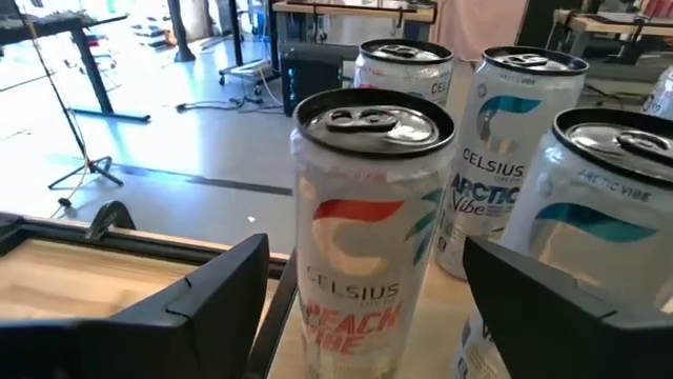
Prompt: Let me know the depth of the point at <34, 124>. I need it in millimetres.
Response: 2744 mm

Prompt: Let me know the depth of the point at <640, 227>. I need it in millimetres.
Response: 96 mm

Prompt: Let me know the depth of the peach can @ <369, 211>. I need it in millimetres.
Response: 111 mm

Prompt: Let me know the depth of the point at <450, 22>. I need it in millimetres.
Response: 4343 mm

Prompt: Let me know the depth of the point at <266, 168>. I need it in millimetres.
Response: 2320 mm

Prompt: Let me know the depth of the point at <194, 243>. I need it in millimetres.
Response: 465 mm

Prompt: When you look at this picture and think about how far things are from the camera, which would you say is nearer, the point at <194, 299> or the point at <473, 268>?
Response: the point at <194, 299>

